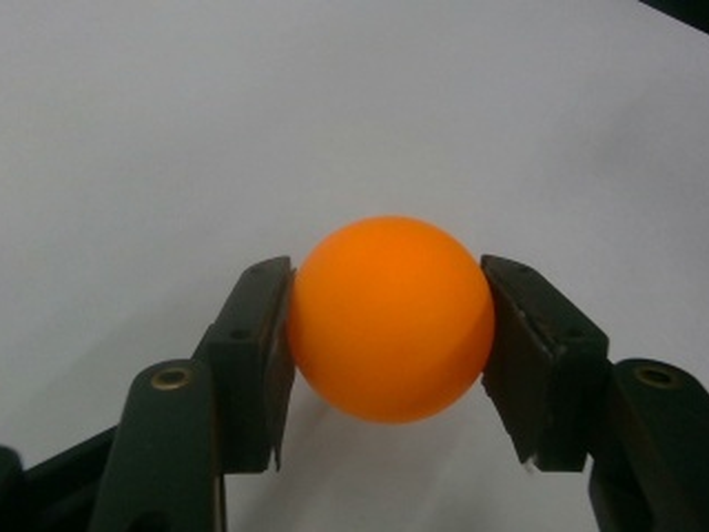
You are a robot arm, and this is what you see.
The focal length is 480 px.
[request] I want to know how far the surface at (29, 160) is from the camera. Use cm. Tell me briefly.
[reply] Looks like 15.7cm.
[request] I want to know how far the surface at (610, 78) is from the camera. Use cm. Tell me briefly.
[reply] Looks like 26.3cm.
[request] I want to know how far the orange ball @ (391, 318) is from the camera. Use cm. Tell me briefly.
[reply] Looks like 6.7cm.
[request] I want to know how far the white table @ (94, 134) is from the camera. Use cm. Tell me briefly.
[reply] Looks like 16.9cm.
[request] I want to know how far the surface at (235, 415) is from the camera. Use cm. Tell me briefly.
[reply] Looks like 7.1cm.
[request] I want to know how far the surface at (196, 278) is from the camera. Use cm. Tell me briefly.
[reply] Looks like 14.6cm.
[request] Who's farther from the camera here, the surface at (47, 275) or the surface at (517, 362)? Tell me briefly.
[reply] My answer is the surface at (47, 275).
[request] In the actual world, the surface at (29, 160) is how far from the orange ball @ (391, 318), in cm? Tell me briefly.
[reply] Around 15.2cm, point to point.
